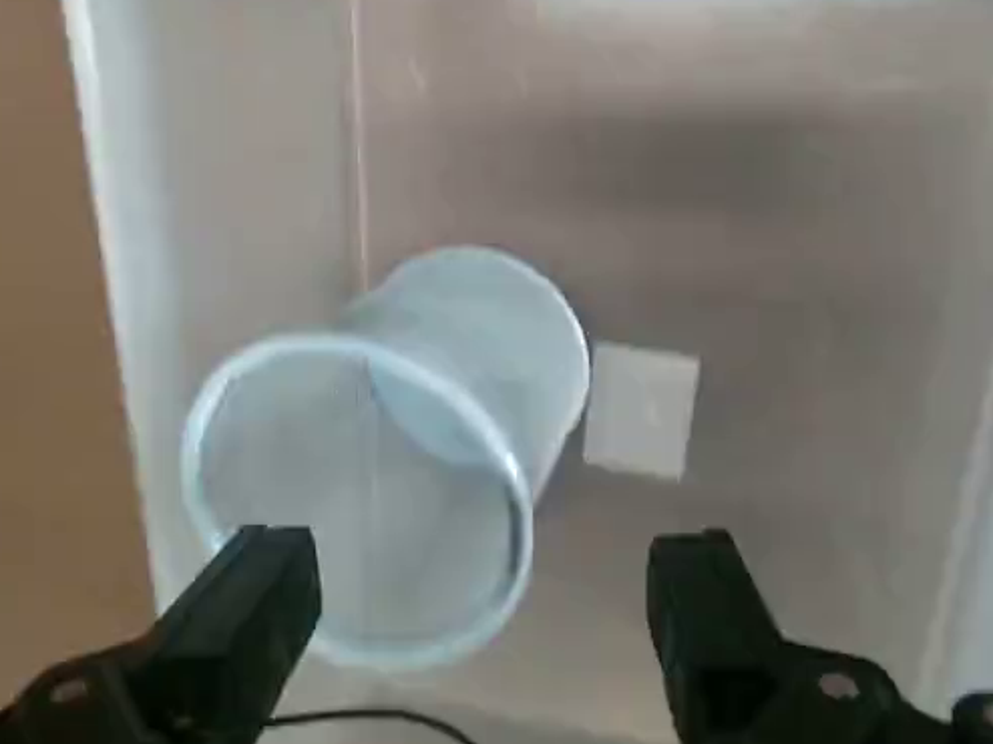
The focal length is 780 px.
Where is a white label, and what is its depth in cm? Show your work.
Position in the image: (642, 387)
Edges: (590, 404), (690, 418)
Span in pixels = √((690 − 590)² + (418 − 404)²) = 101 px
Physical span ≈ 3.4 cm
Depth = focal length × physical span / span in pixels = 780 × 3.4 / 101 = 26.3 cm
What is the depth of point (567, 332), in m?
0.25
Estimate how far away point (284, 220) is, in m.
0.26
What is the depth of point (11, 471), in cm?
34.2
